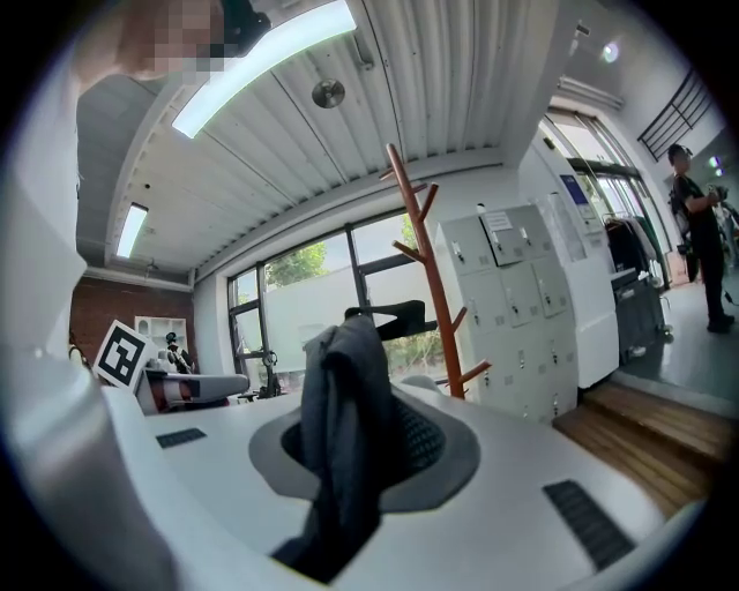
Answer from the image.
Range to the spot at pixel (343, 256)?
Roughly 2.28 metres
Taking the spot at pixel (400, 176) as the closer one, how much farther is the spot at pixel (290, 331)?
Roughly 1.95 metres
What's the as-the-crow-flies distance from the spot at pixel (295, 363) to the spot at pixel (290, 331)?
Roughly 0.46 metres
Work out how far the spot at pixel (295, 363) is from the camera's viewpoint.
Roughly 2.32 metres
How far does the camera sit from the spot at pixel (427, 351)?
Roughly 1.91 metres
